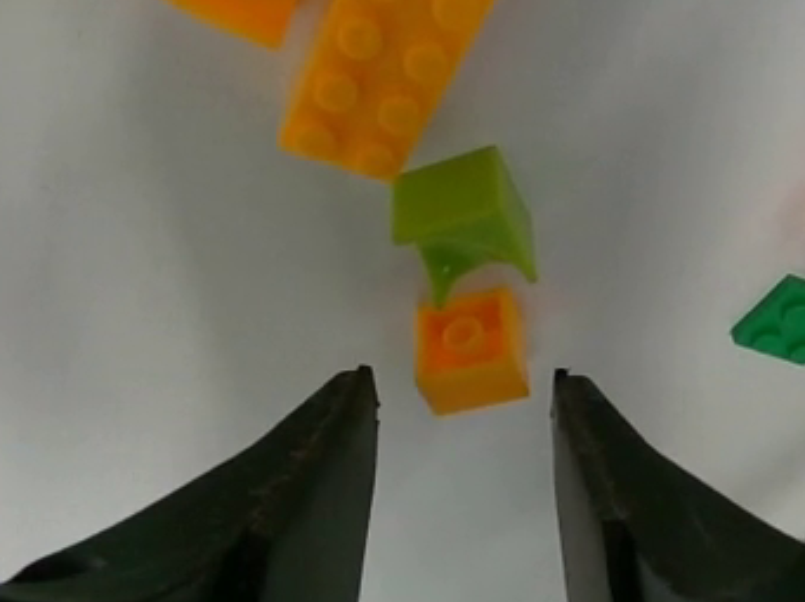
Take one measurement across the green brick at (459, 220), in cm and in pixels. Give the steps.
Actual size ≈ 1.6 cm
Edges: (443, 162), (474, 270)
Apparent size = sqrt((474 - 443)^2 + (270 - 162)^2) = 112 px
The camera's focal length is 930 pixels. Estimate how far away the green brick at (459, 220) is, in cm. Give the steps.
Distance from the camera = focal length * actual size / apparent size = 930 * 1.6 / 112 = 13.3 cm
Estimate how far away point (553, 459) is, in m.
0.184
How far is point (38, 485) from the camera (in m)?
0.184
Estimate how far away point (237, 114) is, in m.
0.121
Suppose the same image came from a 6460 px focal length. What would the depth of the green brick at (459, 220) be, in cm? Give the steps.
Distance from the camera = focal length * actual size / apparent size = 6460 * 1.6 / 112 = 92.3 cm
